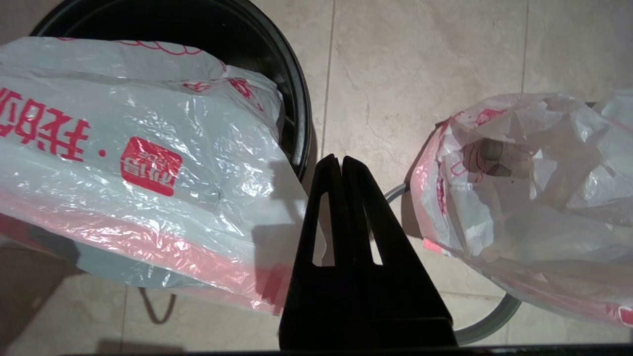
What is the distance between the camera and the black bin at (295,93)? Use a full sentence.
The z-distance from the camera to the black bin at (295,93) is 25.6 cm.
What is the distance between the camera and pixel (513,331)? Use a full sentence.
The z-distance from the camera to pixel (513,331) is 48.2 cm.
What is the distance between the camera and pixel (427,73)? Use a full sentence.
The z-distance from the camera to pixel (427,73) is 50.1 cm.
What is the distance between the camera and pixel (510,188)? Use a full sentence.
The z-distance from the camera to pixel (510,188) is 40.5 cm.
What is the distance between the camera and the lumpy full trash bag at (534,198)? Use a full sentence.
The z-distance from the camera to the lumpy full trash bag at (534,198) is 27.2 cm.
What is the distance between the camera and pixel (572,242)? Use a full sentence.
The z-distance from the camera to pixel (572,242) is 22.7 cm.
